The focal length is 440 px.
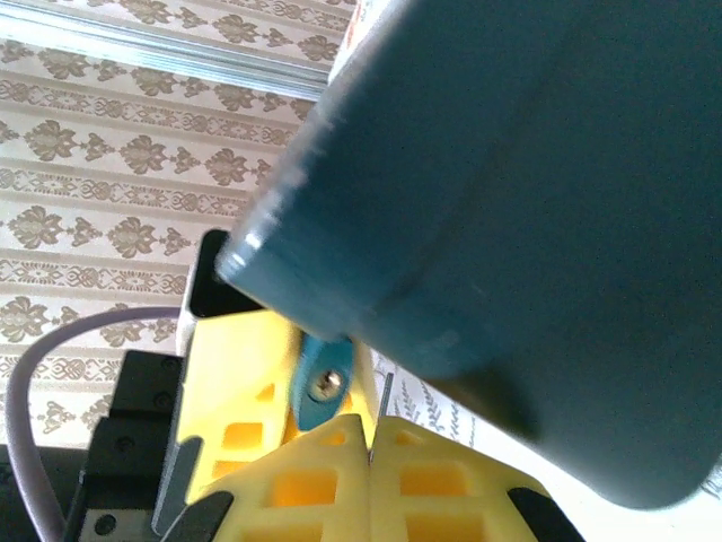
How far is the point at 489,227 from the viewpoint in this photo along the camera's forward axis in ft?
0.18

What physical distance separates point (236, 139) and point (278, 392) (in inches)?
29.68

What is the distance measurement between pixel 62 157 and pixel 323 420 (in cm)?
79.3

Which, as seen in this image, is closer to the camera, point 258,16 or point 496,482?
point 496,482

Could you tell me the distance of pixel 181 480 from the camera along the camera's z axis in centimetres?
11.3

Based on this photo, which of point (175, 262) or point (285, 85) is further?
point (285, 85)

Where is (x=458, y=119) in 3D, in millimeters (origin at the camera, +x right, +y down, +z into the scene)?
(11, -17, 50)

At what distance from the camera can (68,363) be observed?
26.21 inches

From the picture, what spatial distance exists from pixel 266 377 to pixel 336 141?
7.2cm

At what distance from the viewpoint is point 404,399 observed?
1.014 ft

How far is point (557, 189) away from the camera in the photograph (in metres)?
0.05

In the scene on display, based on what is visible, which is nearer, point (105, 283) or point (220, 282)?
point (220, 282)

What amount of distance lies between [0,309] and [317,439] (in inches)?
30.73

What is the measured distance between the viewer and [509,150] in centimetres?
5.2

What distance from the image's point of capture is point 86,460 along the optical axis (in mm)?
141

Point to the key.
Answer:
(386,401)

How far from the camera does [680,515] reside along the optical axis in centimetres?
11.9

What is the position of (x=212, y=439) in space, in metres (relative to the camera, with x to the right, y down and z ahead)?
(-0.038, 0.042, 0.109)
